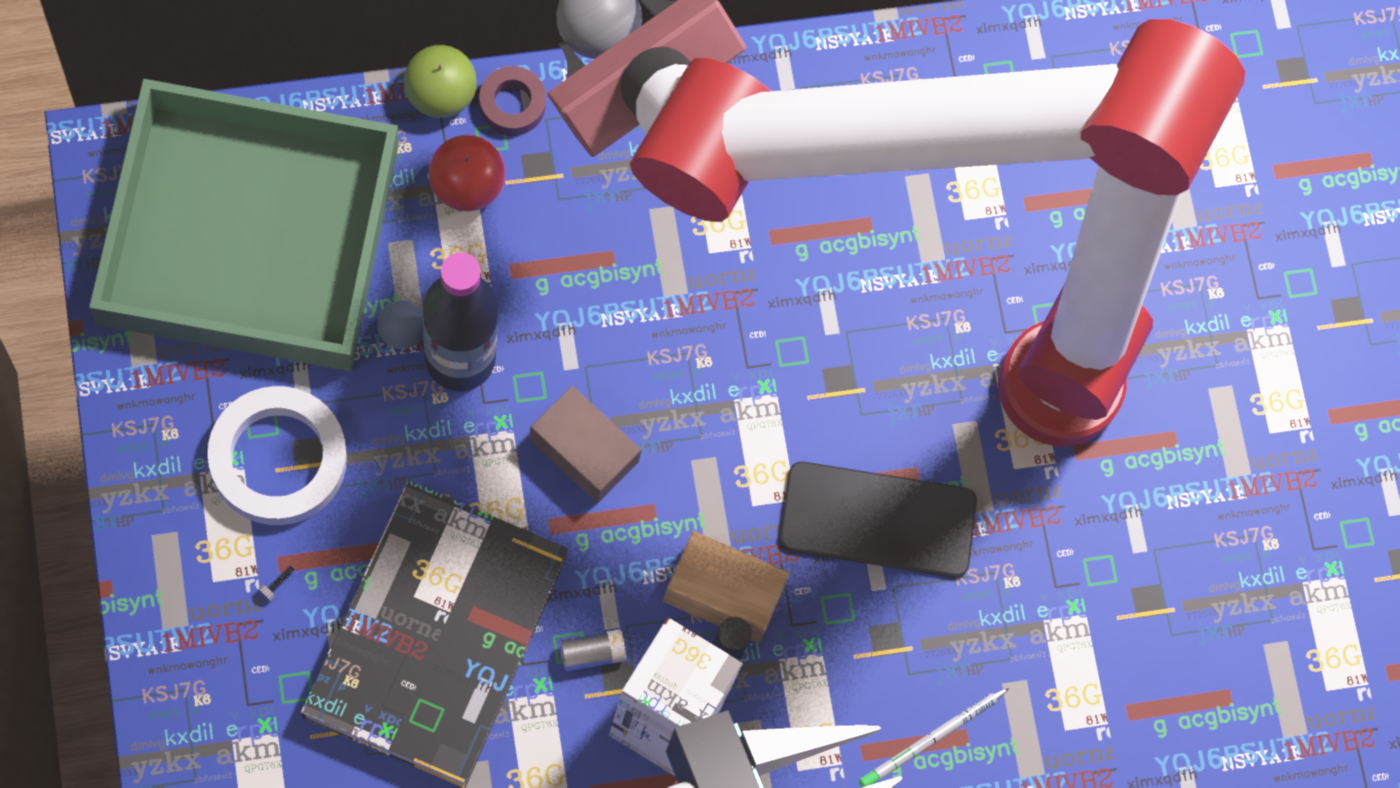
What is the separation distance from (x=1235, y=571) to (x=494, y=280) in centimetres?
67.2

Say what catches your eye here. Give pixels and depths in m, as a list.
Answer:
- pen [931,739]: 2.175 m

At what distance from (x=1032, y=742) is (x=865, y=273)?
42.5 centimetres

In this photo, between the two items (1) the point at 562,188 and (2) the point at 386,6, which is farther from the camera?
(2) the point at 386,6

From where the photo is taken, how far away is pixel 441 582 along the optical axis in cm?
244.7

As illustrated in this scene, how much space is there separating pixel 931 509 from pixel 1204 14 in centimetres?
52.6

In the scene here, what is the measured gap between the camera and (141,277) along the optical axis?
8.293 feet

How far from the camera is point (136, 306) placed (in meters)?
2.520

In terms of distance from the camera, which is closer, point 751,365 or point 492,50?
point 751,365

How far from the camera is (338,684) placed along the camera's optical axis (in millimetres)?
2418

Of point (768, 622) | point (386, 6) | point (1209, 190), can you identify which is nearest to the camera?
point (768, 622)

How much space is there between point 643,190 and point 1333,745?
2.447ft

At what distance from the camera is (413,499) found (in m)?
2.465

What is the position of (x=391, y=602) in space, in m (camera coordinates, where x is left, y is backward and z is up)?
(0.250, -2.440, -0.169)

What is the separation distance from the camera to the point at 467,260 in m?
2.315

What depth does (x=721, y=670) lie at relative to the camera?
2271 millimetres

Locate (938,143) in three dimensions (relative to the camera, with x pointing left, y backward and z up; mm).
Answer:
(-162, -2047, 170)

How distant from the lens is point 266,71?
10.026 ft
